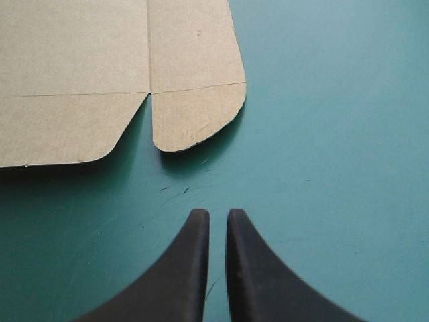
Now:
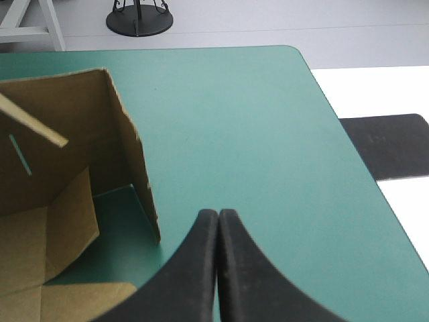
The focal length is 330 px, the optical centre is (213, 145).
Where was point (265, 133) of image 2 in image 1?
out of view
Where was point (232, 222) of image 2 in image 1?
on the gripper
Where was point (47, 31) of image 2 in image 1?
out of view
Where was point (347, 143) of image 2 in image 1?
out of view
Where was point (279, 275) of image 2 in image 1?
on the gripper
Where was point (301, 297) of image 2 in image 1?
on the gripper
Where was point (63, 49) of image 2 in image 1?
out of view
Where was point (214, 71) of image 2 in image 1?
out of view
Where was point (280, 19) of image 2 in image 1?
out of view
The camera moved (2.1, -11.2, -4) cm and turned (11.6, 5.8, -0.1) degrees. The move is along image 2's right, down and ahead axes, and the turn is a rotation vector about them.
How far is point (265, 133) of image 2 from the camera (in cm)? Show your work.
In image 1: out of view, so can't triangulate
Depth ≈ 52.4 cm
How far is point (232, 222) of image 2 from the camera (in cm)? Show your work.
In image 1: it moves with the camera, so can't triangulate
Depth ≈ 10.6 cm
